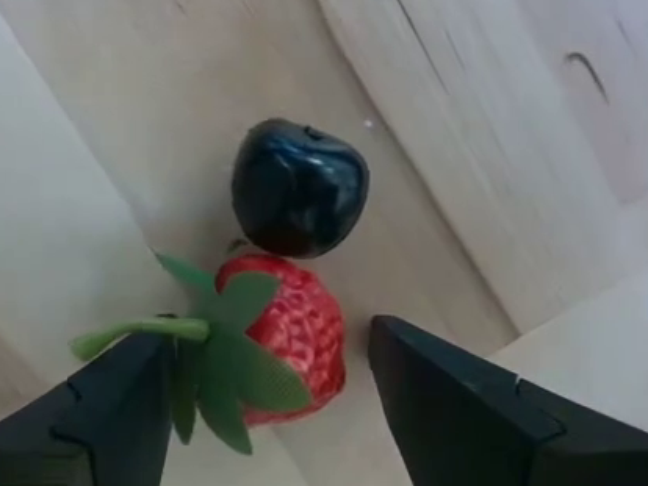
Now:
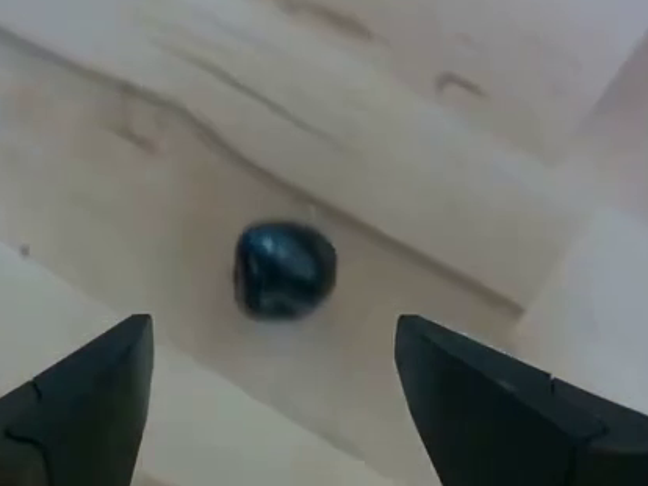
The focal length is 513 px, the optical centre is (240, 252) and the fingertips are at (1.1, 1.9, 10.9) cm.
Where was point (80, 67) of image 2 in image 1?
out of view
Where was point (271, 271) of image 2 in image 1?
[305, 178]
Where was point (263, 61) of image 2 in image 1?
out of view
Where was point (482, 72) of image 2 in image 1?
[614, 73]
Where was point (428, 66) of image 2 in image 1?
[569, 36]
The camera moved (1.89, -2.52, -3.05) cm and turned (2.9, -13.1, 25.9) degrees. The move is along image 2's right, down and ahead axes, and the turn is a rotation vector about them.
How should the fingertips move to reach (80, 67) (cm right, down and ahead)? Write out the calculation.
In image 1: out of view, so can't triangulate
Depth ≈ 13.7 cm
Right of the camera = (x − centre x) × depth / focal length = (80 − 240) × 13.7 / 513 = -4.3 cm
Down from the camera = (y − centre y) × depth / focal length = (67 − 252) × 13.7 / 513 = -4.9 cm
Offset = (right, down, depth) − fingertips = (-4.3, -4.9, 13.7) − (1.1, 1.9, 10.9) = (-5.4, -6.8, 2.8) cm
Between the fingers? no
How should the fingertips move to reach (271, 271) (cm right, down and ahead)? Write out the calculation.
In image 1: (305, 178)
Lens distortion: small
Corrected for the turn = (305, 178) rotated by (-2.9, 13.1, -25.9) degrees = (389, 152)
Disparity in y = 152 − 271 = -119 px
Pixels from centre = 152 − 252 = -100 px
Depth = (focal length × move down − pixels from centre × move ahead) / disparity = (513 × (-2.52) − (-100) × (-3.05)) / (-119) = (-1292.76 − 305) / (-119) = -1597.76 / (-119) = 13.4 cm
Right of the camera = (x − centre x) × depth / focal length = (271 − 240) × 13.4 / 513 = 0.8 cm
Down from the camera = (y − centre y) × depth / focal length = (271 − 252) × 13.4 / 513 = 0.5 cm
Offset = (right, down, depth) − fingertips = (0.8, 0.5, 13.4) − (1.1, 1.9, 10.9) = (-0.3, -1.4, 2.5) cm
Between the fingers? no
